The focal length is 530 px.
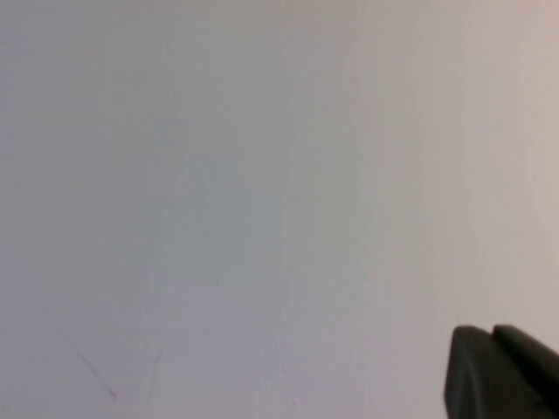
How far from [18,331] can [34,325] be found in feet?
0.050

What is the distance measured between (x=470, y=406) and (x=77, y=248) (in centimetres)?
45.8

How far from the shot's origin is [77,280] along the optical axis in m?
0.499

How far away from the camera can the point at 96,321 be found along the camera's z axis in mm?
497

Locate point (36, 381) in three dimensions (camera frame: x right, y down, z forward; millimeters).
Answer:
(-222, 148, 492)

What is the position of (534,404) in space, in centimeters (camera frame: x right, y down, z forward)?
(4.0, 2.8, 8.2)

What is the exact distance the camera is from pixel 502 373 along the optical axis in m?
0.092

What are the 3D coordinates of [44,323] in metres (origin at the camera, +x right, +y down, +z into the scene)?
(-0.216, 0.095, 0.495)

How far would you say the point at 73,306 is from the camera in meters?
0.497

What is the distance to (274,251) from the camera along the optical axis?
1.663 ft

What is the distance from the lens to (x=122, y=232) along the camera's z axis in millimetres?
503

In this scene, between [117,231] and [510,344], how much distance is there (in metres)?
0.445

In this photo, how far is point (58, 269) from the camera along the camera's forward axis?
49.9cm

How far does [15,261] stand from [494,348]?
48.8 centimetres

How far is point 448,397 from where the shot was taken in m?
0.119

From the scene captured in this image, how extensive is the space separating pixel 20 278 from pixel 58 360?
0.085 m

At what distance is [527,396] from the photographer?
3.33 inches

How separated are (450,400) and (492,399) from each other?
1.34 inches
